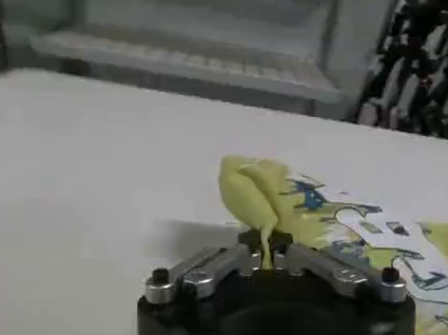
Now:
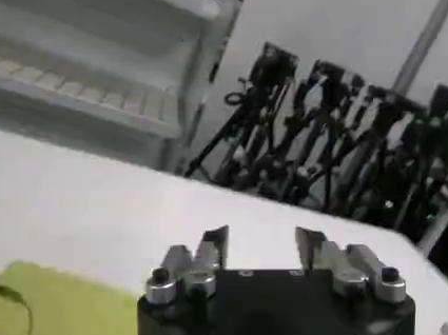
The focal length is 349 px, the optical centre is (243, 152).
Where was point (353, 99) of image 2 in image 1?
out of view
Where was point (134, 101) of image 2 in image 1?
[286, 73]
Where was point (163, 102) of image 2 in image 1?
[309, 70]
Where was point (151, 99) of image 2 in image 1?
[297, 69]
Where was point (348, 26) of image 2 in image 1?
out of view
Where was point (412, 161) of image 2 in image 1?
out of view
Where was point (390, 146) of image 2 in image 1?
out of view
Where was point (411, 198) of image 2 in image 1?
out of view
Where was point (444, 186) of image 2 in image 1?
out of view
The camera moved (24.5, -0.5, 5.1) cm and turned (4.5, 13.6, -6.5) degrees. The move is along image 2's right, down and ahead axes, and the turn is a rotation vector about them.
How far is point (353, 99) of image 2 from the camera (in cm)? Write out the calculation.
Same point in image 1: out of view, so can't triangulate
Estimated depth ≈ 142.0 cm
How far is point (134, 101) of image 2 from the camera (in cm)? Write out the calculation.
Same point in image 1: (286, 73)
Lens distortion: small
Without the rotation = (286, 73) rotated by (-4.5, -13.6, 6.5) degrees = (210, 102)
Parallax in x = 210 - 134 = 76 px
Pixels from centre = 210 - 243 = -33 px
Depth = (focal length · move right - pixels from centre · move ahead) / parallax = (349 · 24.5 - (-33) · 5.1) / 76 = (8550.5 - (-168.3)) / 76 = 8718.8 / 76 = 114.7 cm
